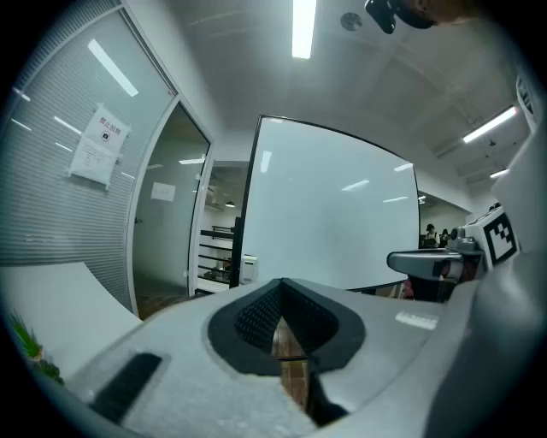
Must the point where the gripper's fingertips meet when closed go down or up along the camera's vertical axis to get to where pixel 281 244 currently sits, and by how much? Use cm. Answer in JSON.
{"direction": "down", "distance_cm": 6.1}

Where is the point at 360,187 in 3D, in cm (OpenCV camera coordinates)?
(45.6, -16.2, 60.9)

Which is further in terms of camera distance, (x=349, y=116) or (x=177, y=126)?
(x=349, y=116)

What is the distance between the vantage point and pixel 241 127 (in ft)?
6.13

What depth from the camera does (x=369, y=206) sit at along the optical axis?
23.88 inches

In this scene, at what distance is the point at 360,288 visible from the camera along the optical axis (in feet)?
1.86

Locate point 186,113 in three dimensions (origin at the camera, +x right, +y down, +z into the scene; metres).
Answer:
(-1.027, -1.219, 1.075)

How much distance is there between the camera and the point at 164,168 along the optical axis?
3.435 feet

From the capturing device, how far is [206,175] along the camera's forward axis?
1702mm

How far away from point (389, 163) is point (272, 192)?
0.81 meters

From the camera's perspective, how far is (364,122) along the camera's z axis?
5.644ft

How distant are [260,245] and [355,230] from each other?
1.550ft

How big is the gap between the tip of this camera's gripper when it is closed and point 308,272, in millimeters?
504

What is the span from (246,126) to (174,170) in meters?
1.38

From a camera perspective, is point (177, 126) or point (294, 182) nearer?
point (294, 182)

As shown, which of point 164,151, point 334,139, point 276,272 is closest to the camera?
point 276,272

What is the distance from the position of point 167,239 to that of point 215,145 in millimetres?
1522

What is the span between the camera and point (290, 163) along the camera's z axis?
23.02 inches

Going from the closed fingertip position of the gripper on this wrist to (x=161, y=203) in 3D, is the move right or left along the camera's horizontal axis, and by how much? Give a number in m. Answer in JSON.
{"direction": "left", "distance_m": 1.206}

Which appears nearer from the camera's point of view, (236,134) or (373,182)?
(373,182)

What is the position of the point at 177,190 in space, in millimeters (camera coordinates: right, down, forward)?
(-1154, -327, 1294)

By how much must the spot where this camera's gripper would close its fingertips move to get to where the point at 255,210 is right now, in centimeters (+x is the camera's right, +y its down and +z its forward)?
(-9.1, -8.8, 44.4)

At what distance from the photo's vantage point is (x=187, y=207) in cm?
151.5

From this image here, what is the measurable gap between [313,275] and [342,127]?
2.34 meters

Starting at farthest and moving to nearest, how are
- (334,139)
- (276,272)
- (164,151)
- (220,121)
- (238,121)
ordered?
1. (238,121)
2. (220,121)
3. (164,151)
4. (334,139)
5. (276,272)

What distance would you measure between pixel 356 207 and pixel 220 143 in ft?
7.03

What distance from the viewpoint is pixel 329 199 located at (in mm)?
587
